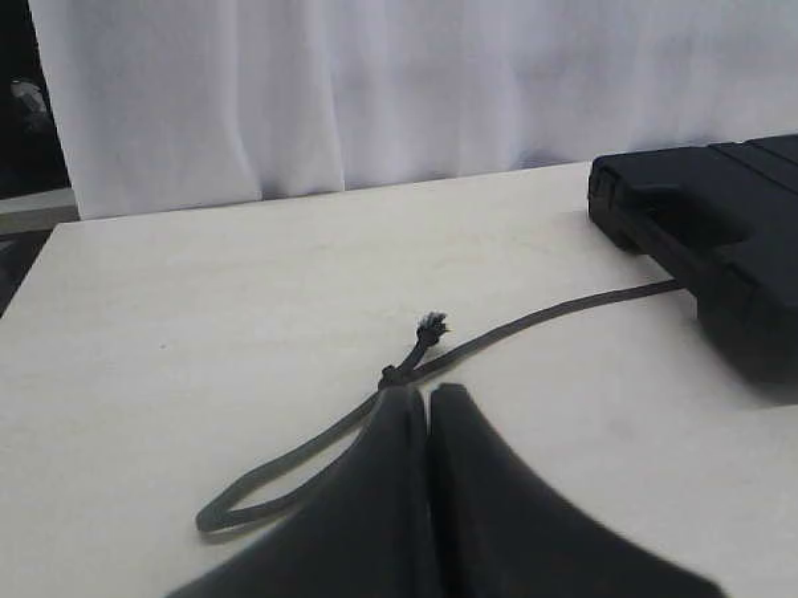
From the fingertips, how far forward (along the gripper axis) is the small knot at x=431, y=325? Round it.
0.30 m.
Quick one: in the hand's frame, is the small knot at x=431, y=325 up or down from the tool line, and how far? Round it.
Down by 0.11 m.
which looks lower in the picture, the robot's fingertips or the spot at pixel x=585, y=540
The spot at pixel x=585, y=540.
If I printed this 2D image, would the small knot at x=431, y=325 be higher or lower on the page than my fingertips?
Higher.
